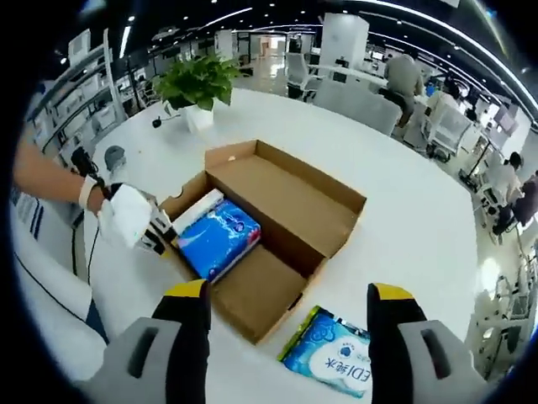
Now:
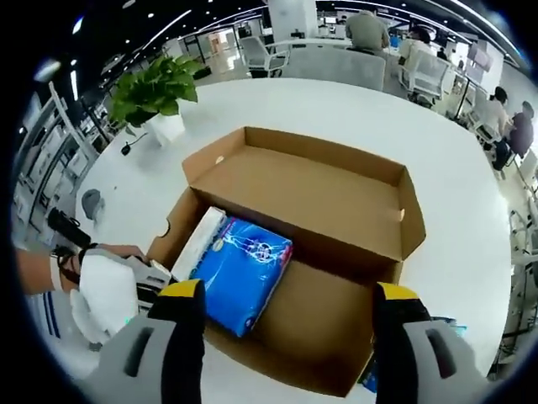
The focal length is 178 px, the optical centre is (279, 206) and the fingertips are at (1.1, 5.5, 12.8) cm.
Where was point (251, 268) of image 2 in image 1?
[226, 236]
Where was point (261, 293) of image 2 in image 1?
[228, 254]
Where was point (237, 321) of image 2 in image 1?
[203, 266]
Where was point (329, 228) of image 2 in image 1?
[290, 224]
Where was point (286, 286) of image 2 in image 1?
[248, 261]
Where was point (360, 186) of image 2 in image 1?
[326, 205]
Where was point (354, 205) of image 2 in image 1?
[313, 215]
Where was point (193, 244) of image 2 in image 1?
[194, 210]
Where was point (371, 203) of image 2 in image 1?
[328, 218]
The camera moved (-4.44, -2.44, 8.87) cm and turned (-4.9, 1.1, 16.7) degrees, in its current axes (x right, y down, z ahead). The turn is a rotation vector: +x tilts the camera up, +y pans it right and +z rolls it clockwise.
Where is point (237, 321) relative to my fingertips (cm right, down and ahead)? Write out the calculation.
Match in image 1: (203, 266)
Lens distortion: too large to triangulate
Estimated depth ≈ 16.8 cm
Right of the camera ≈ -4.8 cm
Down from the camera ≈ 13.1 cm
From the fingertips = (right, down, depth) - fingertips = (-4.8, 13.1, 16.8) - (1.1, 5.5, 12.8) = (-5.9, 7.6, 4.0) cm
Is that point where the fingertips would close? no
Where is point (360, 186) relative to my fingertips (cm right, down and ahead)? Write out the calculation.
Match in image 1: (326, 205)
Lens distortion: too large to triangulate
Estimated depth ≈ 24.2 cm
Right of the camera ≈ 11.9 cm
Down from the camera ≈ -2.9 cm
From the fingertips = (right, down, depth) - fingertips = (11.9, -2.9, 24.2) - (1.1, 5.5, 12.8) = (10.8, -8.4, 11.4) cm
Is that point where the fingertips would close? no
